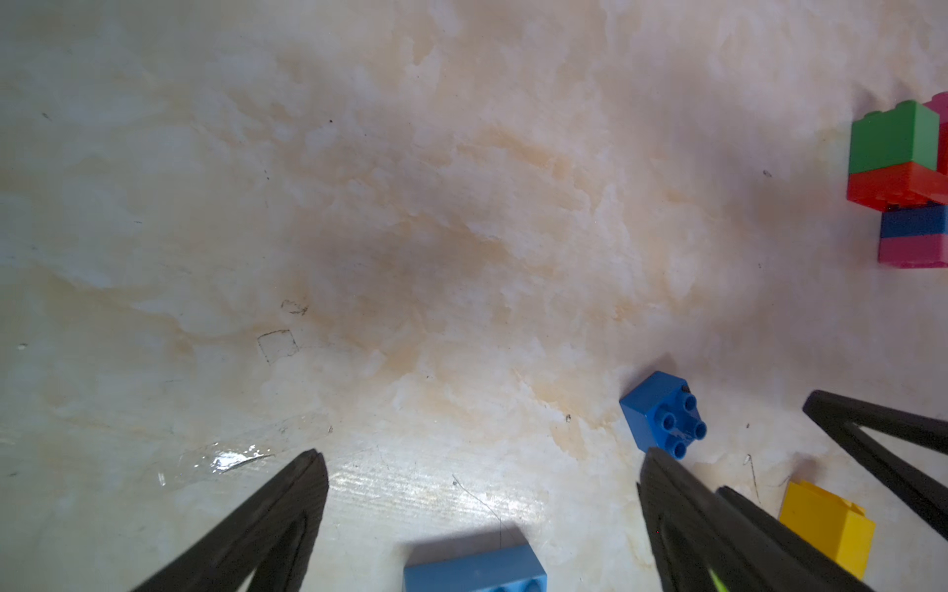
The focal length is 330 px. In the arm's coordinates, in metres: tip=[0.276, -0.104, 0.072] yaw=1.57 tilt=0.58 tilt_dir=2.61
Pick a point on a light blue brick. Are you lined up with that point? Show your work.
Light blue brick: at (475, 569)
Going straight down, the gripper lands at: (435, 403)
Offset right in the image ≈ 0.017 m
Offset up in the image ≈ -0.071 m
Image right, in the arm's axes = (cos(yaw), sin(yaw)) = (cos(1.57), sin(1.57)) = (0.001, 1.000)
Image up, in the arm's axes = (-sin(yaw), cos(yaw)) = (-1.000, 0.001)
Move = offset right * image right + offset up * image up = 0.017 * (0.001, 1.000) + (-0.071) * (-1.000, 0.001) = (0.071, 0.017) m
Target = tip + move = (0.276, -0.104) + (0.071, 0.017) = (0.347, -0.087) m
Distance to move = sqrt(0.071^2 + 0.017^2) = 0.073 m
Lined up (within 0.02 m)? 0.073 >= 0.02, so no
